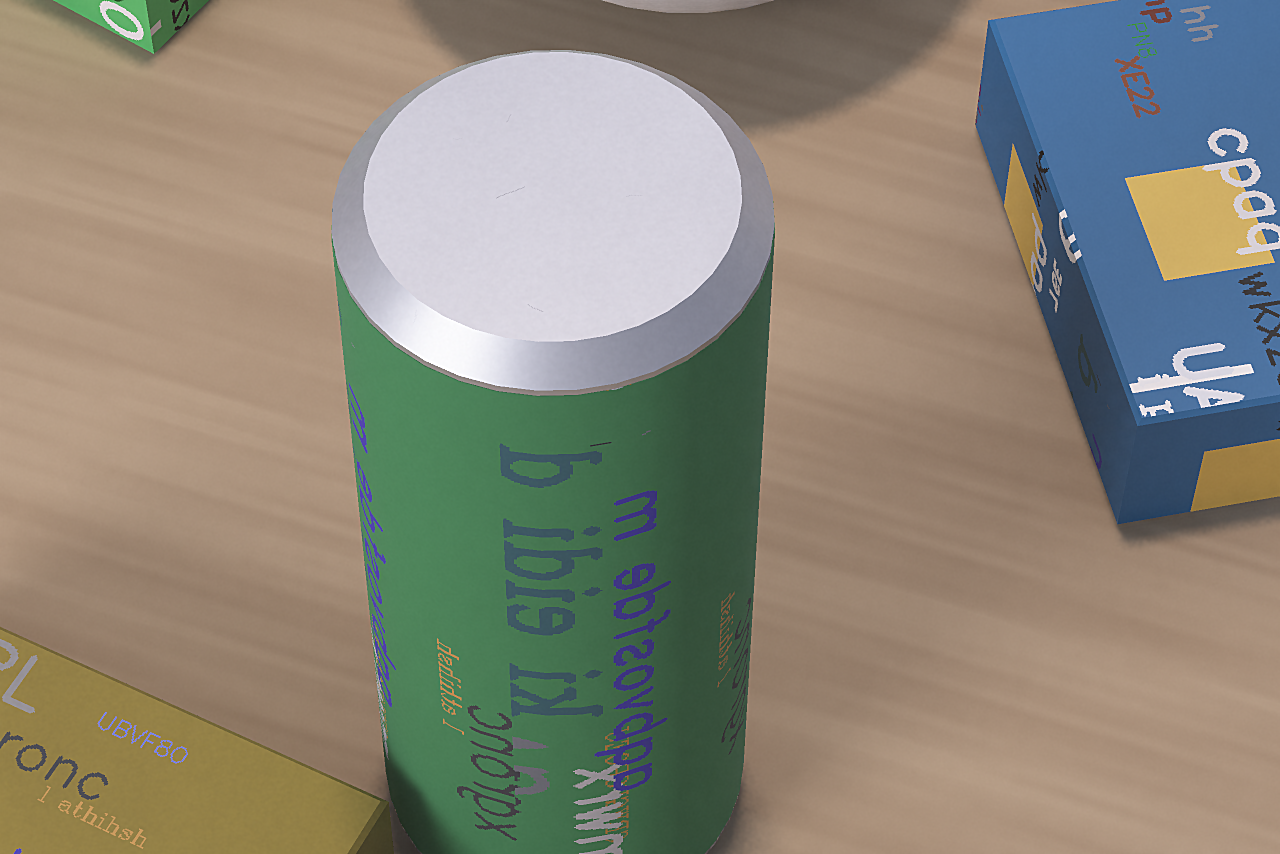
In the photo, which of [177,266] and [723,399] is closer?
[723,399]

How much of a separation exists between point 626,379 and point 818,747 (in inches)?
5.37

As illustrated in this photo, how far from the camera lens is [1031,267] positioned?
1.885ft

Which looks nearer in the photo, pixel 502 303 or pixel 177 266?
pixel 502 303

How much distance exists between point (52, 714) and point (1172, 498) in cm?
17.7

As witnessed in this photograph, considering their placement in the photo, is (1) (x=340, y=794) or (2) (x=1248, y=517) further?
(2) (x=1248, y=517)

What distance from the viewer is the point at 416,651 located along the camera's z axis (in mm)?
459

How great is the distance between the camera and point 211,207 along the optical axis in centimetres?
58.6

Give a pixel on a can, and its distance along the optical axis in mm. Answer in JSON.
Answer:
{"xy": [558, 449], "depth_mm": 410}

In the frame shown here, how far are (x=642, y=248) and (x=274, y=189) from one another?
0.191 meters

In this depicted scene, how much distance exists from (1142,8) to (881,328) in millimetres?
69

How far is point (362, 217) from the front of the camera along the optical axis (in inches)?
16.18

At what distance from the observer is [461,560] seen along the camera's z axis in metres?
0.433

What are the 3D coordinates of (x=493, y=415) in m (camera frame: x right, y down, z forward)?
(-0.017, -0.001, 0.406)

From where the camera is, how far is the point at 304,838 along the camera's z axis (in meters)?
0.482

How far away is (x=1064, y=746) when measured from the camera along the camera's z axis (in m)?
0.524

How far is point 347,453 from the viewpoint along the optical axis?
556 millimetres

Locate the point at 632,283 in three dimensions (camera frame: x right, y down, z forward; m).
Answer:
(-0.001, -0.017, 0.405)
